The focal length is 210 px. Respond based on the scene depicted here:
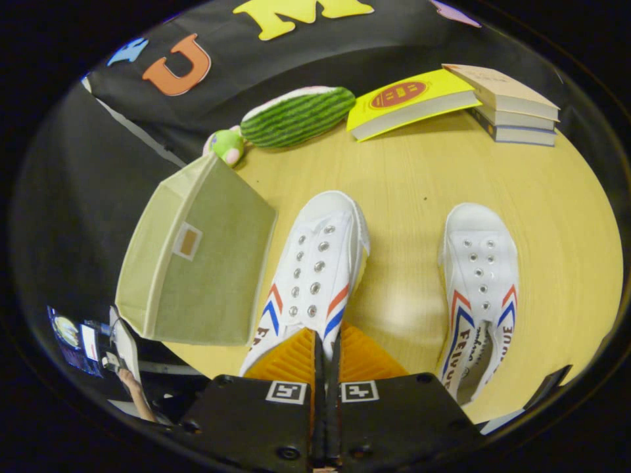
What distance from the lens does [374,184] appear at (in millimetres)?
318

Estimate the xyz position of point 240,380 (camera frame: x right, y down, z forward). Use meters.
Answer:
(-0.033, 0.070, 0.065)

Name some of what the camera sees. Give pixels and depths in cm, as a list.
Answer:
- white shoe [314, 263]: 16.3 cm
- watermelon-patterned plush toy [295, 117]: 38.7 cm
- wooden table [413, 177]: 29.3 cm
- olive-green fabric storage box [196, 269]: 22.6 cm
- yellow book [410, 101]: 27.3 cm

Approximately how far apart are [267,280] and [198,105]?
840 mm

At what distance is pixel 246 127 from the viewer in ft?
1.429

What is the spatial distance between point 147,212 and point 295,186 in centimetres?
30.5

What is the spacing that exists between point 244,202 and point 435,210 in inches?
10.88

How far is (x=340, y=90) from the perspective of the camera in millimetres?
364

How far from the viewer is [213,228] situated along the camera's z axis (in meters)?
0.258

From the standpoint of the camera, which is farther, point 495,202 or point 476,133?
point 476,133

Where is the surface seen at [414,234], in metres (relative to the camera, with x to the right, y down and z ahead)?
(0.124, -0.003, 0.246)

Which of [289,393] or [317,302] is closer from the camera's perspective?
[289,393]

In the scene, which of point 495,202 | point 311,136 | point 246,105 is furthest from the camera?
point 246,105

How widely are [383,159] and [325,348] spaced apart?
34.8 cm

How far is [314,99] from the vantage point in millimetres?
361

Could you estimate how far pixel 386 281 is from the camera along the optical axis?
0.235 m

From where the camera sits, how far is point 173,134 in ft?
2.384

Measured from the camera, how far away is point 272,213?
0.368 meters
